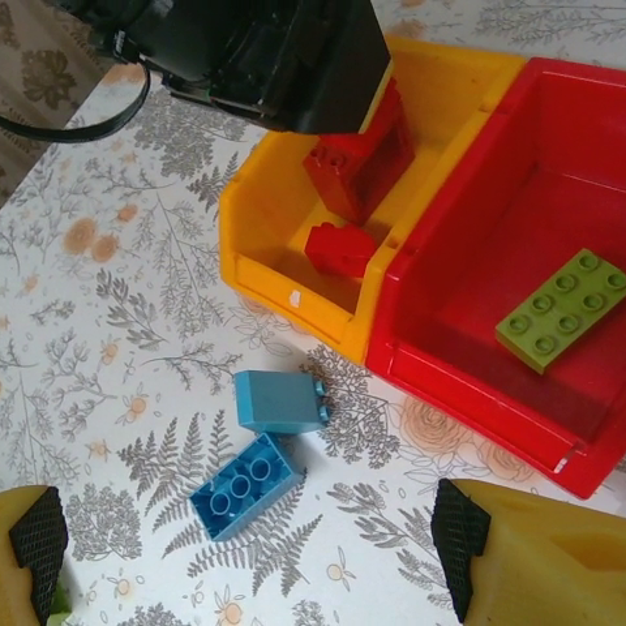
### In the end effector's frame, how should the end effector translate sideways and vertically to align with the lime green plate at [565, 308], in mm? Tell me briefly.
You'd move 168 mm right and 37 mm down.

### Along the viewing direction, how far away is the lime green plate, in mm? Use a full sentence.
Seen from the camera, the lime green plate lies at a depth of 262 mm.

